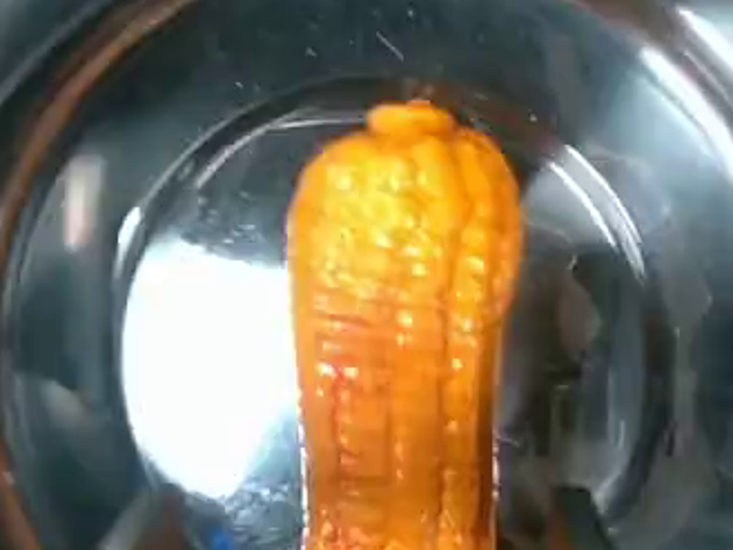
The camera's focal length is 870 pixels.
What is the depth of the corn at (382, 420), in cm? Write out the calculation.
Physical size ≈ 3.5 cm
Endpoints: (299, 420), (493, 420)
Size in the image = 493 - 299 = 194 px
Depth = focal length * physical size / size in the image = 870 * 3.5 / 194 = 15.7 cm
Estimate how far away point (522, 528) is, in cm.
18.0
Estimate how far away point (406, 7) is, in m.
0.186
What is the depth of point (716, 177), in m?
0.220
